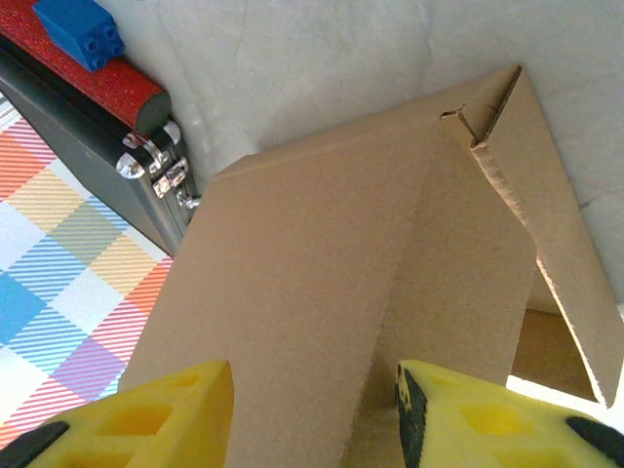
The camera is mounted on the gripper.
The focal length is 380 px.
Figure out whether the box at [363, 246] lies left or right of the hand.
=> right
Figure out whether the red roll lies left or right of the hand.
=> left
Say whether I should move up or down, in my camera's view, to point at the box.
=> up
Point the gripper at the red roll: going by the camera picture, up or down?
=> up
